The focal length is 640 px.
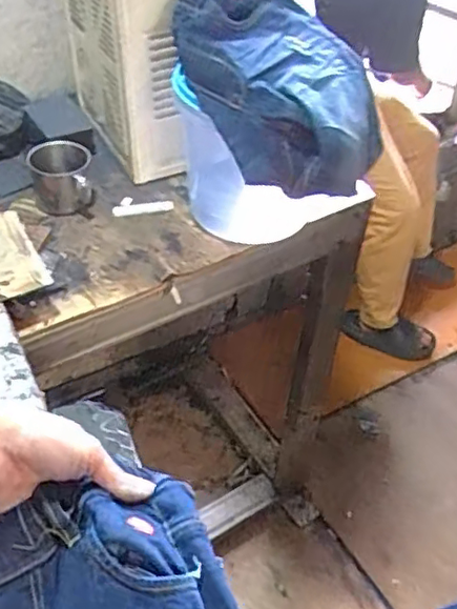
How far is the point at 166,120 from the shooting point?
0.841 m

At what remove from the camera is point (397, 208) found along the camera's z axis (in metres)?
1.465

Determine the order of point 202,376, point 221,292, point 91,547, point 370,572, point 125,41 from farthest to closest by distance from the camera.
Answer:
1. point 202,376
2. point 370,572
3. point 221,292
4. point 125,41
5. point 91,547

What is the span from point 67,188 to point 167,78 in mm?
202

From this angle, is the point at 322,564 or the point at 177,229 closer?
the point at 177,229

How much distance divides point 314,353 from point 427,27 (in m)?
0.862

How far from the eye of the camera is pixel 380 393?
1704 mm

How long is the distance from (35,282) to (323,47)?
0.416 m

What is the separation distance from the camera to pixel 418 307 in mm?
1801

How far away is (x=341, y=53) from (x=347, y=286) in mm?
964

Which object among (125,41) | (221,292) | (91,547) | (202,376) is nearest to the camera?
(91,547)

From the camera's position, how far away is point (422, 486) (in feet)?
5.195

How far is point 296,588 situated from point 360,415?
0.466m

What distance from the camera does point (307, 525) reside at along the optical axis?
1467mm

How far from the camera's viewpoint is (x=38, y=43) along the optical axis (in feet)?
3.508

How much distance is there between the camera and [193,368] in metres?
1.663

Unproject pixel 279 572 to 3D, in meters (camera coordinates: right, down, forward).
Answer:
(0.109, 0.573, 1.402)

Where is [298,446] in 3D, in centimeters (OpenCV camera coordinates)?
(16.6, 33.6, 154.4)

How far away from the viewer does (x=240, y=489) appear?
148.4 cm

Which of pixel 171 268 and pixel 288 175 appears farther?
pixel 171 268

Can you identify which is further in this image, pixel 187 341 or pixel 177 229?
pixel 187 341

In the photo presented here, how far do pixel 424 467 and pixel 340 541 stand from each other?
1.013 ft

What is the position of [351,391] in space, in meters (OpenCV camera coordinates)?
(0.317, 0.225, 1.685)
